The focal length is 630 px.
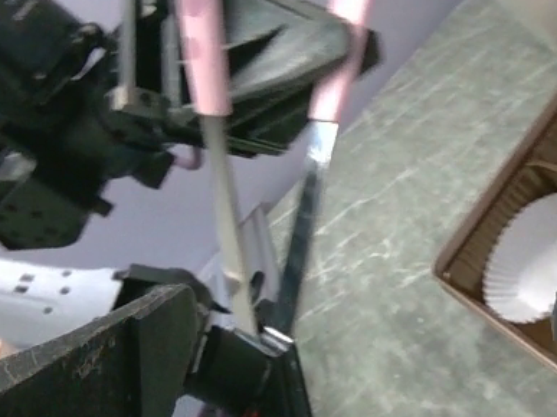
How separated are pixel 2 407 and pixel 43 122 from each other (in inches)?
10.34

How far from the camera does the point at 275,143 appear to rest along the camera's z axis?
28.1cm

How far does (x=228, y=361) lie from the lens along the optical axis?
531 millimetres

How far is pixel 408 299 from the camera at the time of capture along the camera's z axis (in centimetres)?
47.4

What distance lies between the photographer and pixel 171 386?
14.8 centimetres

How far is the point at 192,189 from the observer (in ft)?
2.61

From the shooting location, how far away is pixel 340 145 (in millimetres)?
737

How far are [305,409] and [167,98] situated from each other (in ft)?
1.04

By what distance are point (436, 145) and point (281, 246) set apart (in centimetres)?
23.1

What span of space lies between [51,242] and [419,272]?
259mm

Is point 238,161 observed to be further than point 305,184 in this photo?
Yes

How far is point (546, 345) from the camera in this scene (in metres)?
0.32

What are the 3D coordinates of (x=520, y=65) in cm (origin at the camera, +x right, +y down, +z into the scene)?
(21.5, -12.8, 53.1)

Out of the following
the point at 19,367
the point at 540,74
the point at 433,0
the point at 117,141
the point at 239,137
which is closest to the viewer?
the point at 19,367

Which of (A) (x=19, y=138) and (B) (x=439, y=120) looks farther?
(B) (x=439, y=120)

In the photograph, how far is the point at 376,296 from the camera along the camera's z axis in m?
0.51

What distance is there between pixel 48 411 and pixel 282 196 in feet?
2.29

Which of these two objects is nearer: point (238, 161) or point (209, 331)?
point (209, 331)

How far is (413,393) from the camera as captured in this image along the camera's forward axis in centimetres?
41.4

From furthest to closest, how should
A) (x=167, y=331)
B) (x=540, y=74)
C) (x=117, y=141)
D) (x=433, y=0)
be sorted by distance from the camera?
(x=433, y=0) → (x=540, y=74) → (x=117, y=141) → (x=167, y=331)

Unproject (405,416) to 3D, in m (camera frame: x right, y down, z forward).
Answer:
(0.085, 0.140, 0.408)

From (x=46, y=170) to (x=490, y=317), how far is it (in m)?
0.25

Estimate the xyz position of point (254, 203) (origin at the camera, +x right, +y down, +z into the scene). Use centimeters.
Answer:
(-2.7, -0.6, 80.5)
